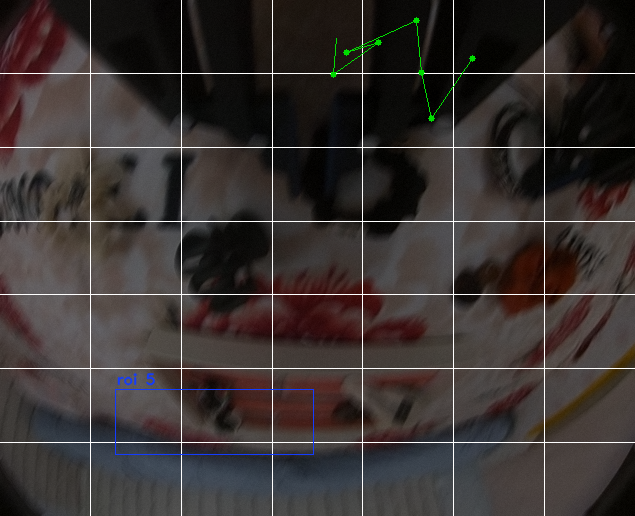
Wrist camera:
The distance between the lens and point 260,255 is 0.150 metres.
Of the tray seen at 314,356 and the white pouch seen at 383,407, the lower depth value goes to the tray.
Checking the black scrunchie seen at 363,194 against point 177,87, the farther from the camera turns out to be the black scrunchie seen at 363,194.
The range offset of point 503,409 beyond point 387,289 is 0.525 metres.
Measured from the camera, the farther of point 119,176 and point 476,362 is point 476,362.
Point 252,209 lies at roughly 0.136 metres from the camera.
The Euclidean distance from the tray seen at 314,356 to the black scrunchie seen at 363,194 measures 0.137 metres.
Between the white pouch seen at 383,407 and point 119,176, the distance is 0.344 metres.
